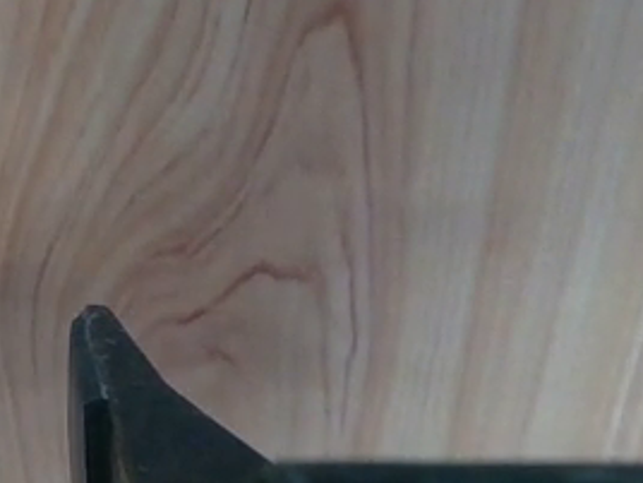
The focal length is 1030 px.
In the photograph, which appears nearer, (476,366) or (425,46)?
(425,46)

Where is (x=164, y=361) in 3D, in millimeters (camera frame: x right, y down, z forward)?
(-25, 19, 167)

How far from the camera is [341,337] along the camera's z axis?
173 mm

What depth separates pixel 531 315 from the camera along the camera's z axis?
180mm

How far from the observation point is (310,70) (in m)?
0.152

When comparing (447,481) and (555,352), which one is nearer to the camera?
(447,481)

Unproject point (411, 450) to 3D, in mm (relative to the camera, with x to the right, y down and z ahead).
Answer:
(14, 35, 186)

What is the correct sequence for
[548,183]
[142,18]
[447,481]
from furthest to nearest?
1. [548,183]
2. [142,18]
3. [447,481]

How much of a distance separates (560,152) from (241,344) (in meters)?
0.056

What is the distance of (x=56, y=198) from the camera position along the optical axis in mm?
150

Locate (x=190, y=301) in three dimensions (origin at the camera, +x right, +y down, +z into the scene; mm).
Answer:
(-21, 9, 163)

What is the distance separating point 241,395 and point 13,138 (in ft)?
0.191

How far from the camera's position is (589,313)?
18.3 cm

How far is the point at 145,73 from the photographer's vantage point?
145mm

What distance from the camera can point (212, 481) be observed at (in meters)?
0.082

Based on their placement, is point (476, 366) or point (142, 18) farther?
point (476, 366)

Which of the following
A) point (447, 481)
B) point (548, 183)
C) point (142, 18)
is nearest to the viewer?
point (447, 481)

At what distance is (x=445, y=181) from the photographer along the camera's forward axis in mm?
166

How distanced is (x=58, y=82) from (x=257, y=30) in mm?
29

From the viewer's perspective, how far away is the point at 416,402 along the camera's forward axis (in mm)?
182

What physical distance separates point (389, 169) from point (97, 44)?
0.159 ft

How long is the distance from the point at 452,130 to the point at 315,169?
2.1 cm
